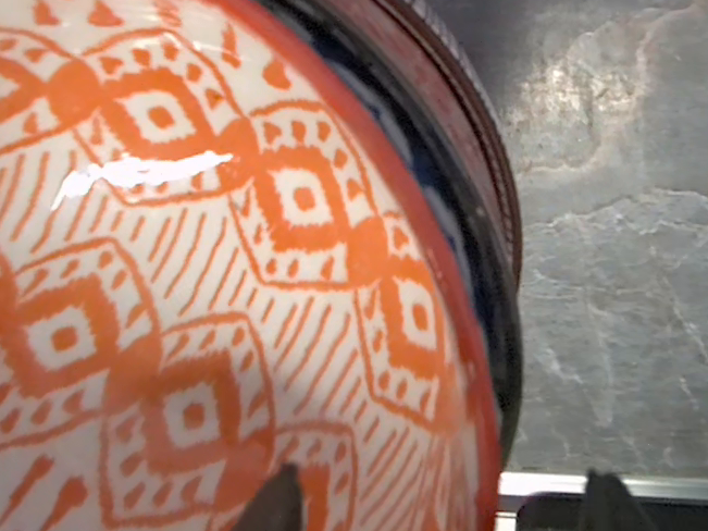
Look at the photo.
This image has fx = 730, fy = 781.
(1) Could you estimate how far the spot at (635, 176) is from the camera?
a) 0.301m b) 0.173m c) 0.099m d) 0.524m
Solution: b)
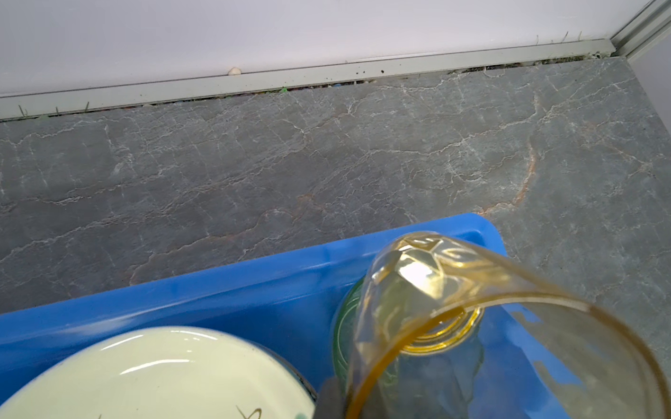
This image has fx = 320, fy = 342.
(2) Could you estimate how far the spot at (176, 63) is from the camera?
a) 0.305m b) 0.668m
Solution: a)
